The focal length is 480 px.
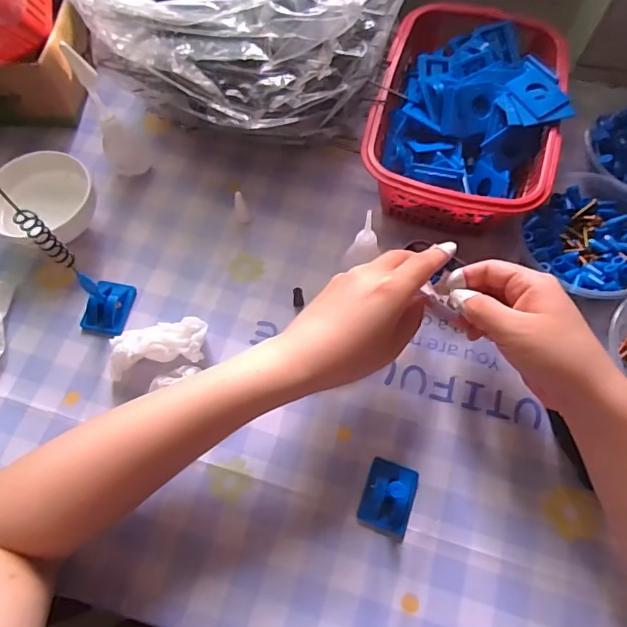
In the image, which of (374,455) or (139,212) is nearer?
(374,455)

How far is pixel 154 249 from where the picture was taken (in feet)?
1.42

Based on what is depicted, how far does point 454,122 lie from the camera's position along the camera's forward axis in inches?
15.80

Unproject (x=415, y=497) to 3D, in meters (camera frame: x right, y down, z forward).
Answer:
(0.074, 0.132, 0.345)

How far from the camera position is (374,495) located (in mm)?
336

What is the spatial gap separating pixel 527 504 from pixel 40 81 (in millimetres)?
550

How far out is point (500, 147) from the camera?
397 millimetres

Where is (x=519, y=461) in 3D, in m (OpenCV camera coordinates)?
(0.153, 0.110, 0.355)

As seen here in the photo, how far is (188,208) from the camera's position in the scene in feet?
1.49

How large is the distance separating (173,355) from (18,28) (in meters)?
0.32

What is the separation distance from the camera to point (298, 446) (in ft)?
1.19

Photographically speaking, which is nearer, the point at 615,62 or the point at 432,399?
the point at 432,399

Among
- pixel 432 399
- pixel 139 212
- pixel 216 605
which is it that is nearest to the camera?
pixel 216 605

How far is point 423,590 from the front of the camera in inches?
12.67

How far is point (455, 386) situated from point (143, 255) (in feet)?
0.95

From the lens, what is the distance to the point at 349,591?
32.1cm

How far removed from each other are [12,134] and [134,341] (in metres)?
0.32

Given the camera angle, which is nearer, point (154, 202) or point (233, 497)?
point (233, 497)

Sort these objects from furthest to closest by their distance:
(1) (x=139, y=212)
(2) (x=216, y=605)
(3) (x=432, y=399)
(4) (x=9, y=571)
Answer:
(1) (x=139, y=212) → (3) (x=432, y=399) → (2) (x=216, y=605) → (4) (x=9, y=571)

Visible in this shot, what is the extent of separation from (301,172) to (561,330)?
0.933ft

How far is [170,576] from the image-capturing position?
1.075 ft

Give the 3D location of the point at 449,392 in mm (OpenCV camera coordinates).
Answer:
(106, 62, 375)

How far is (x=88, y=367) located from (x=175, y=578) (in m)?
0.17
